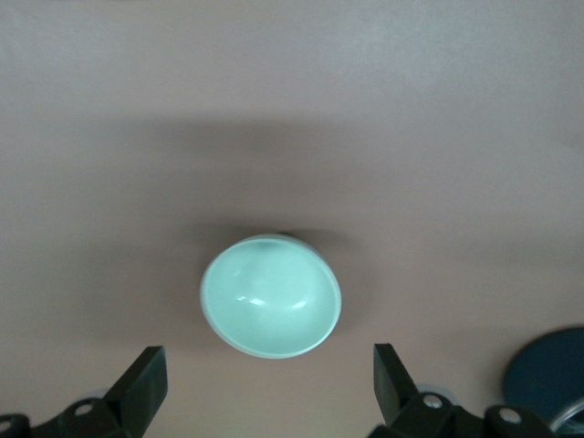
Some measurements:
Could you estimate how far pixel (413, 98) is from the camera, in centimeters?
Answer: 31.3 cm.
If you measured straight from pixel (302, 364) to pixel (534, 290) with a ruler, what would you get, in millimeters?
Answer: 269 mm.
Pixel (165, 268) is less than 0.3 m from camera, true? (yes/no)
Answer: No.
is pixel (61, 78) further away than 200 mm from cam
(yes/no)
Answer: Yes.
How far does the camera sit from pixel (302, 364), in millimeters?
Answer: 429 mm.
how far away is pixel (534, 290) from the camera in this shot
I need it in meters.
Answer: 0.365 m.
